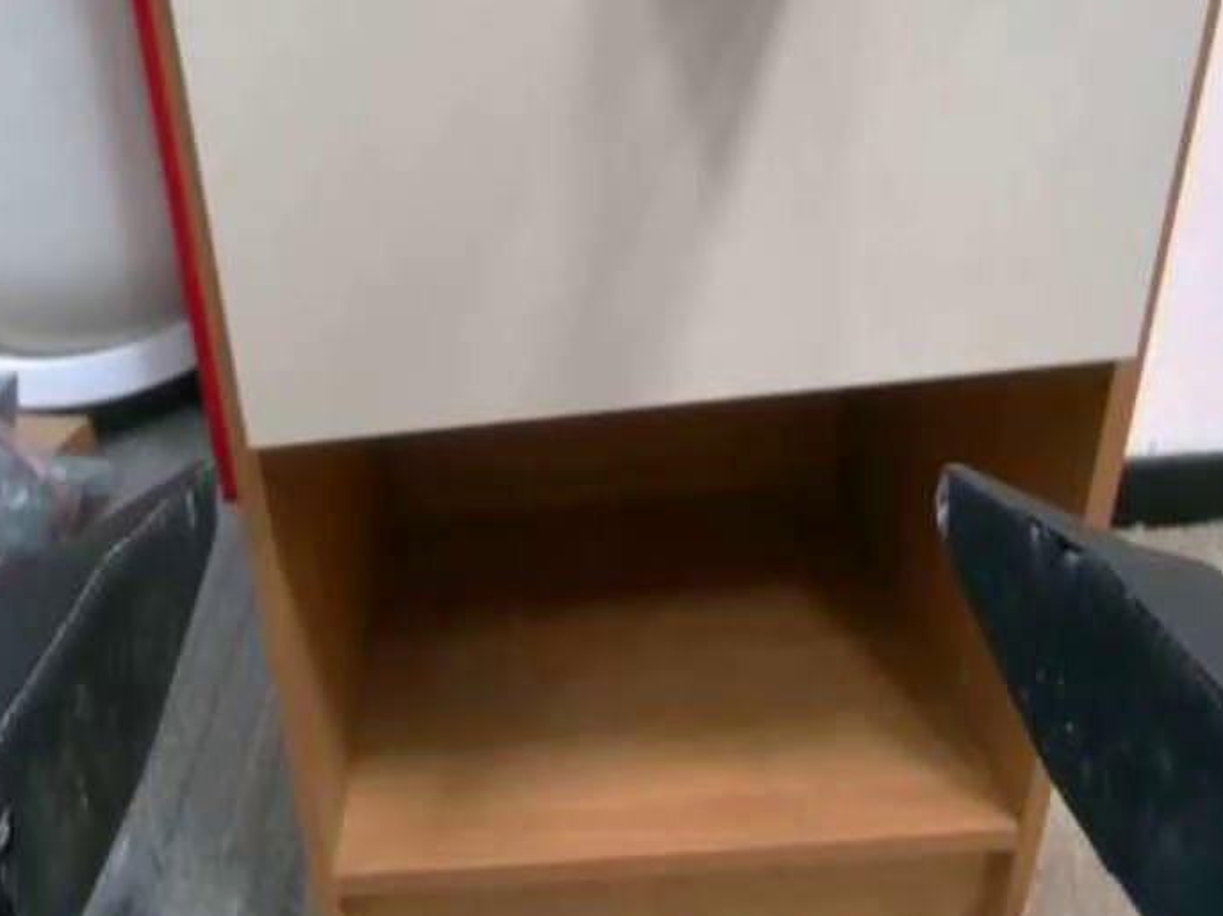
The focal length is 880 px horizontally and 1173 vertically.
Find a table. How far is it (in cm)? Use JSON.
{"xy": [689, 152], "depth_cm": 31.4}
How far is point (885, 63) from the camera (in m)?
0.303
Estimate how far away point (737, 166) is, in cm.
31.5
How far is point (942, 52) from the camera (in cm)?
30.1
